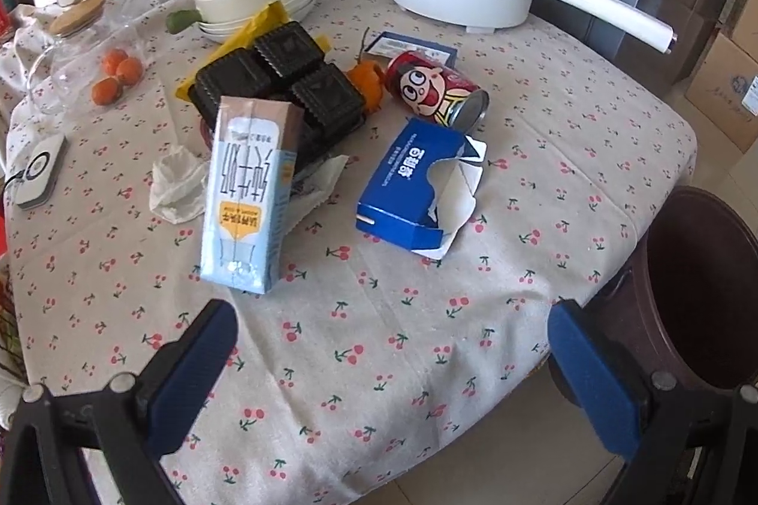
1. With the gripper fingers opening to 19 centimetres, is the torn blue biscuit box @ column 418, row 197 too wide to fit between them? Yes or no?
No
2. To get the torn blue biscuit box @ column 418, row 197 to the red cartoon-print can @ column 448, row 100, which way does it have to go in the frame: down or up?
Up
